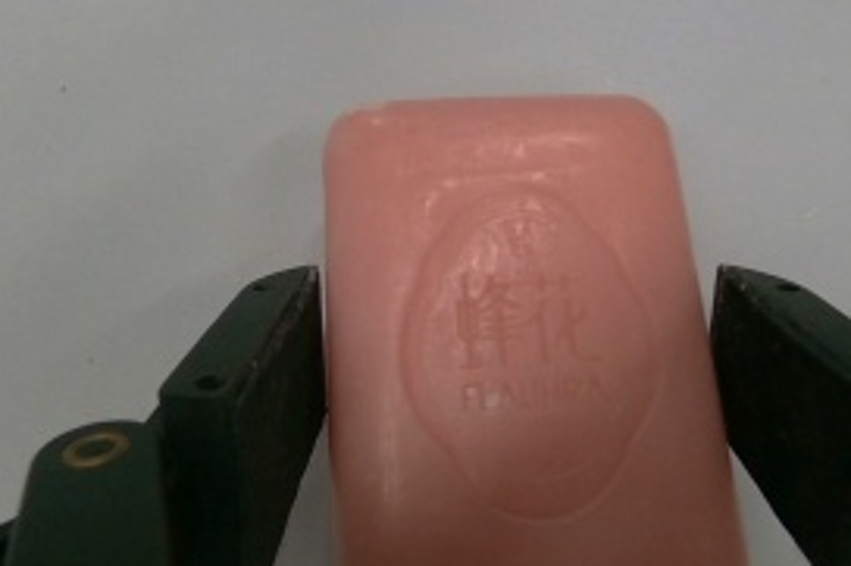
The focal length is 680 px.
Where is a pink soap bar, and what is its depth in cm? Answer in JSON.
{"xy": [539, 517], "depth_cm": 7.8}
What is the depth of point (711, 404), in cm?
8.5
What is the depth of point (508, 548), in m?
0.077
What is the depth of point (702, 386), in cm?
8.5
